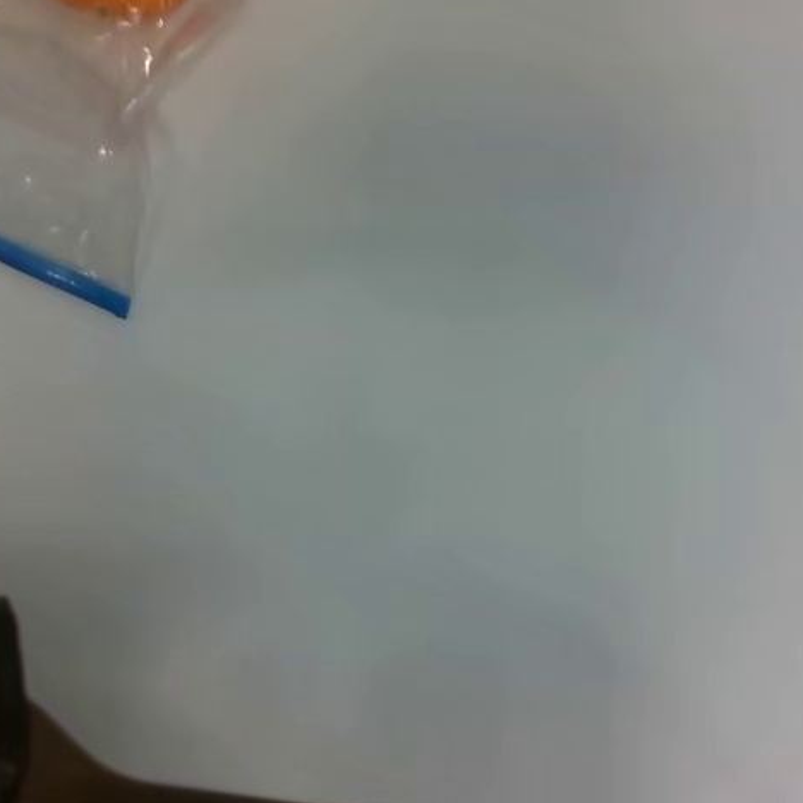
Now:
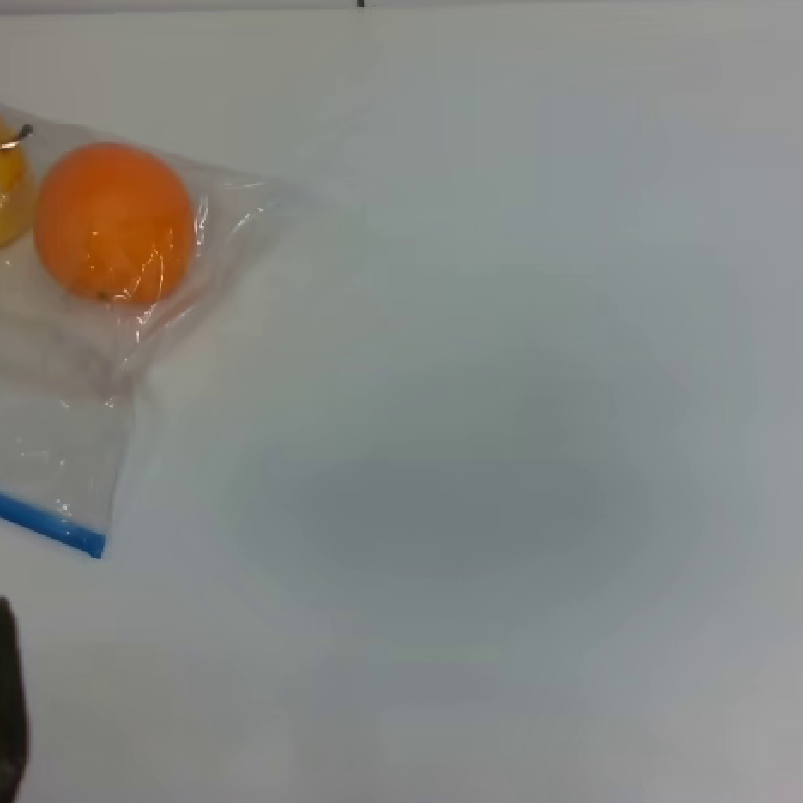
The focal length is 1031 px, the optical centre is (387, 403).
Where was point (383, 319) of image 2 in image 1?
[422, 48]
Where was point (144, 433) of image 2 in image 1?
[162, 180]
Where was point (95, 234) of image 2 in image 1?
out of view
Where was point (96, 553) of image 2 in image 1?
[121, 313]
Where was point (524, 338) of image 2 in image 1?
[582, 77]
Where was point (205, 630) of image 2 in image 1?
[238, 405]
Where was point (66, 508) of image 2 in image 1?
[87, 268]
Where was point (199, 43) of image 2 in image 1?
out of view
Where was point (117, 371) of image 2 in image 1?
[127, 103]
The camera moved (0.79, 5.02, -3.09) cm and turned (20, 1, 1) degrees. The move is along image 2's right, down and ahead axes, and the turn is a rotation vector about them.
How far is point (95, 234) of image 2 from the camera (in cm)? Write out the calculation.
In image 1: out of view, so can't triangulate
Depth ≈ 48.0 cm
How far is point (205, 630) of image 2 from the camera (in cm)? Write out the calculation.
In image 1: (238, 405)
Lens distortion: small
Without the rotation = (238, 405) rotated by (-20, -1, -1) degrees = (212, 784)
Shift in y = 784 - 630 = 154 px
Pixels from centre = 784 - 403 = 381 px
Depth = (focal length × move down - pixels from centre × move ahead) / shift = (1031 × 5.02 - 381 × (-3.09)) / 154 = (5175.62 - (-1177.29)) / 154 = 6352.91 / 154 = 41.3 cm
